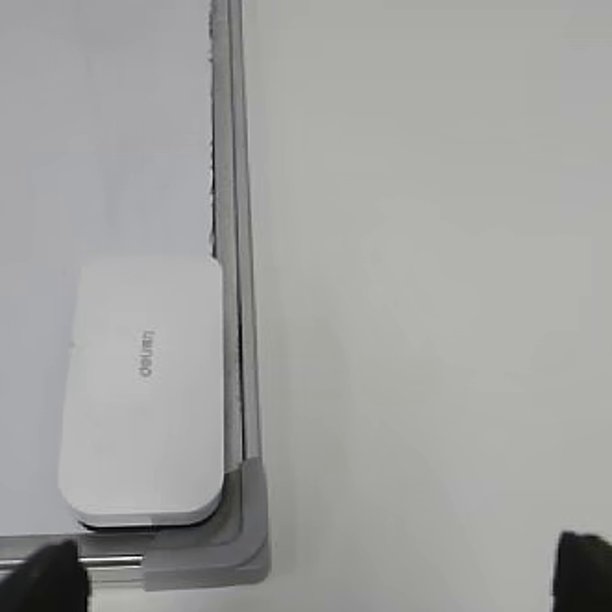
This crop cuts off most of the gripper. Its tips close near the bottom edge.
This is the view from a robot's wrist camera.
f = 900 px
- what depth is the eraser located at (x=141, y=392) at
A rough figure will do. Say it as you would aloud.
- Thirty-five centimetres
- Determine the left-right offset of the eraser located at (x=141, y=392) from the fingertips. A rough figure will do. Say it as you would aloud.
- Left six centimetres
